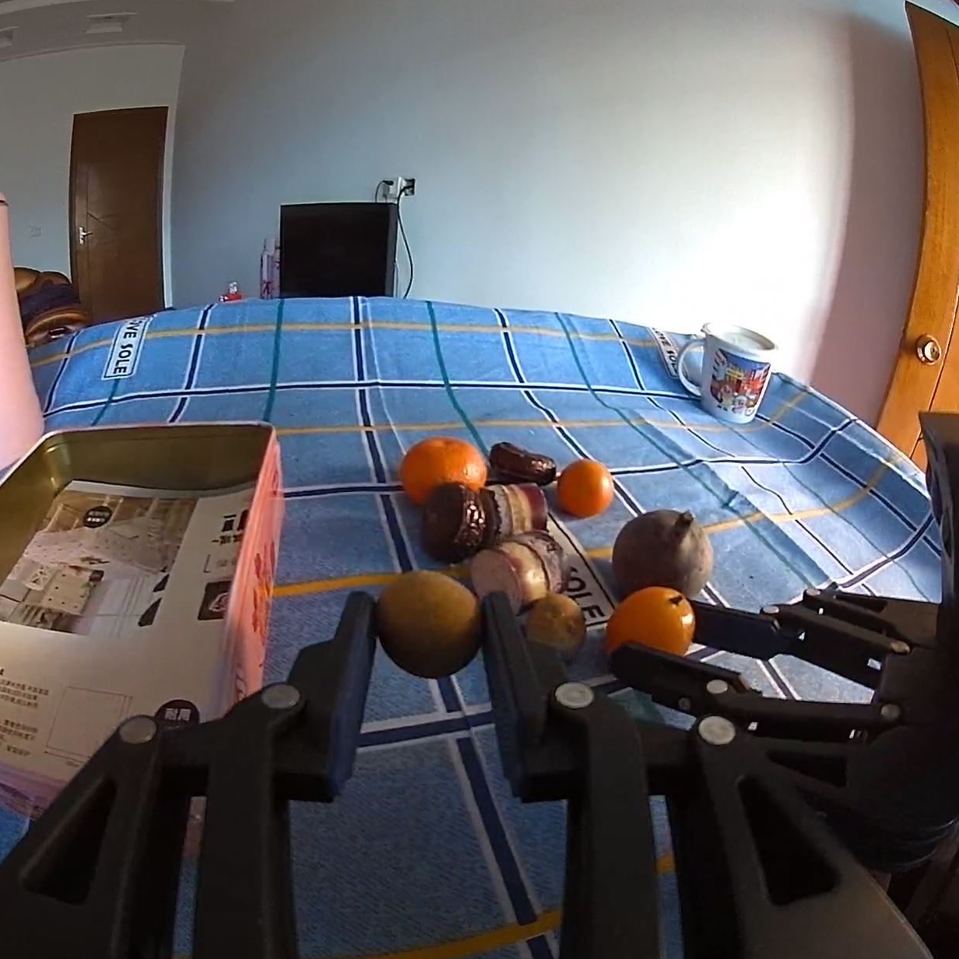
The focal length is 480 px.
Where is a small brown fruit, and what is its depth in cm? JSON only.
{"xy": [425, 612], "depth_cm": 10.6}
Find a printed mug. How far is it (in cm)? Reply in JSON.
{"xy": [732, 383], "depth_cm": 43.8}
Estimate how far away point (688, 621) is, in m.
0.158
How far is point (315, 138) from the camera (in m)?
1.777
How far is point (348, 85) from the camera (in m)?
1.524
